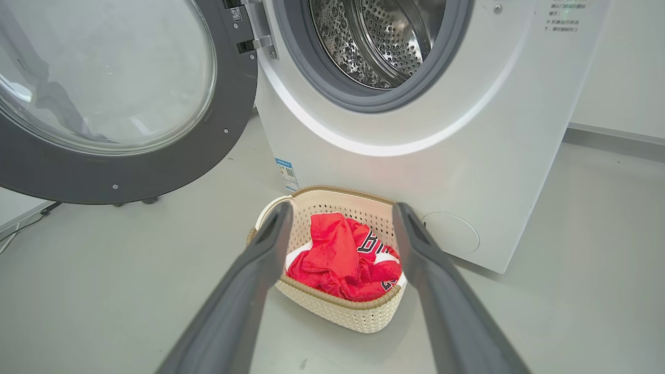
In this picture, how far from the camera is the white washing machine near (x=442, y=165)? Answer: 0.387 m
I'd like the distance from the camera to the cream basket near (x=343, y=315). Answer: 0.372 m
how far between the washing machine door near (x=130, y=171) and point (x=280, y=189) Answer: 0.454 m
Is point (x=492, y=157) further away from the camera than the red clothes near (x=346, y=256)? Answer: No
